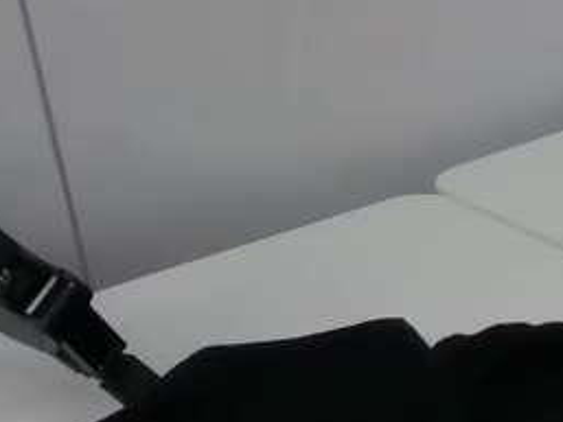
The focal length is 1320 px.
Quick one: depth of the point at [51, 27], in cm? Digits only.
79.0
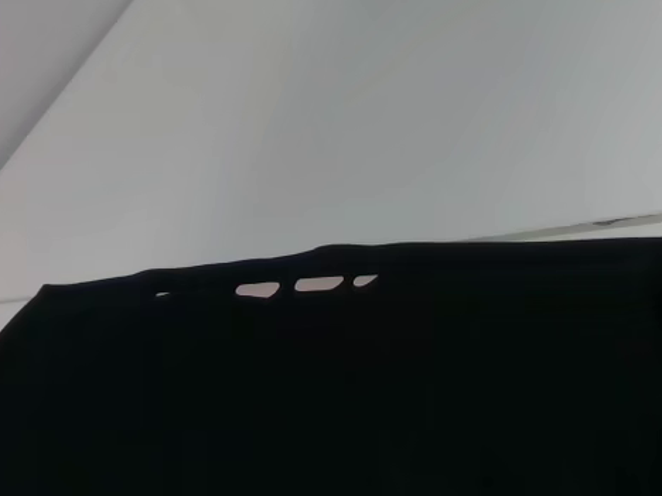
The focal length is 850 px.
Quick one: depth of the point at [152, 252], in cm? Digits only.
62.2
